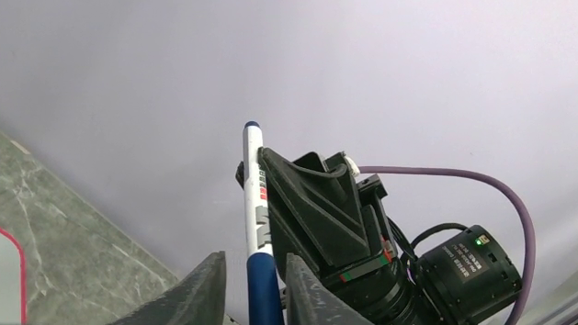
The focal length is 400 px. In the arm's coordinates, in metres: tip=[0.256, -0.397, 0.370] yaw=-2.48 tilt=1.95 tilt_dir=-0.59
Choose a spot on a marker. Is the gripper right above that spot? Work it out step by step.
Marker: pixel (266, 316)
Where the gripper would land: (253, 263)
Offset right in the picture ≈ 0.009 m
Offset up in the picture ≈ -0.019 m
Picture right, in the arm's axes = (cos(yaw), sin(yaw)) = (cos(-2.48), sin(-2.48)) = (-0.789, -0.614)
Picture up, in the arm's axes = (-sin(yaw), cos(yaw)) = (0.614, -0.789)
Move = offset right × picture right + offset up × picture up = 0.009 × (-0.789, -0.614) + (-0.019) × (0.614, -0.789) = (-0.019, 0.009) m
Goal = tip + move = (0.256, -0.397) + (-0.019, 0.009) = (0.237, -0.388) m
Length of the move = √((-0.019)² + 0.009²) = 0.021 m
Lined up (within 0.02 m)? 0.021 ≥ 0.02, so no
